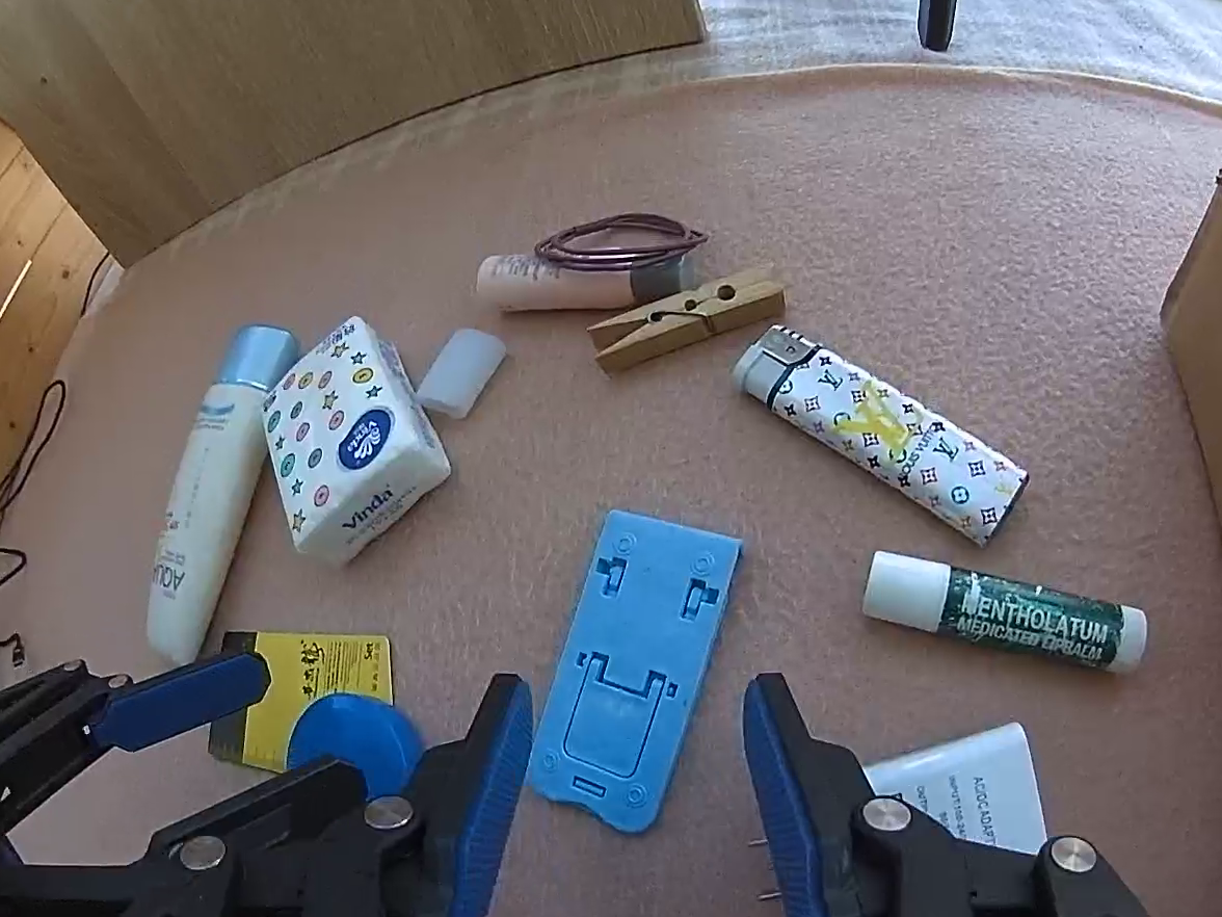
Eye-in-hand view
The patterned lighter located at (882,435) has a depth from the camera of 15 centimetres.
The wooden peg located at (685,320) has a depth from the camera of 18 centimetres.
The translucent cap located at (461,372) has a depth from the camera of 20 centimetres.
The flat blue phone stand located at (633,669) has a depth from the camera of 16 centimetres.
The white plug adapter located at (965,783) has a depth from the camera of 11 centimetres.
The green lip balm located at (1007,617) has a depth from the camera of 12 centimetres.
